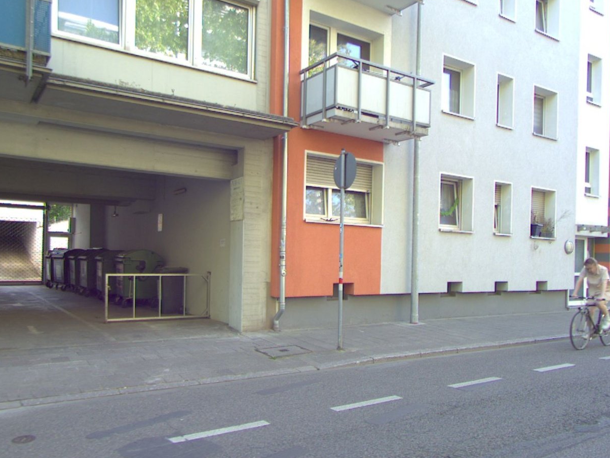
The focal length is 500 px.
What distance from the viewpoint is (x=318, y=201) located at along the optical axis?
10.8 meters

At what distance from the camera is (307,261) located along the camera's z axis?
396 inches

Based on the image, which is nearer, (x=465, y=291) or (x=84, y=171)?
(x=84, y=171)

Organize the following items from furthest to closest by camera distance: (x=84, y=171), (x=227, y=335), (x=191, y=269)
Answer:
(x=84, y=171) > (x=191, y=269) > (x=227, y=335)

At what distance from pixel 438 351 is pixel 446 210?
5.32 m

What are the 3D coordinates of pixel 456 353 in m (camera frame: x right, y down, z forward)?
(2.51, 2.01, 8.67)

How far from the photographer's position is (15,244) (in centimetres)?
3204

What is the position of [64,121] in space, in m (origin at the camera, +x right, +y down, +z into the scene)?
(-3.92, -1.68, 7.80)

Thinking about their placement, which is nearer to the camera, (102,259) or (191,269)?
(191,269)

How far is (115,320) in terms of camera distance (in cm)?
930

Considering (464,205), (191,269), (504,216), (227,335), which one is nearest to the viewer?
(227,335)

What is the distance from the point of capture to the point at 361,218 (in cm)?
1140

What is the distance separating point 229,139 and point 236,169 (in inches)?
23.5

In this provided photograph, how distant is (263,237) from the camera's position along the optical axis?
9.60m

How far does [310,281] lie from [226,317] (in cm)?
183

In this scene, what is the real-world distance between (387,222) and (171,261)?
5.32 metres

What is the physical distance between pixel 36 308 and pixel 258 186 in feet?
19.4

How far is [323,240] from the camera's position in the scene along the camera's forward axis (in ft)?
33.8

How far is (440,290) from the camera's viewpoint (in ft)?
42.6

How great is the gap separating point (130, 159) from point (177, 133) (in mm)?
936

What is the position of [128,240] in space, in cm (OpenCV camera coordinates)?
(-557, 33, 1524)

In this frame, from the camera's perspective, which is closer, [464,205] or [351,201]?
[351,201]

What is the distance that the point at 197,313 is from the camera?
10.6 meters
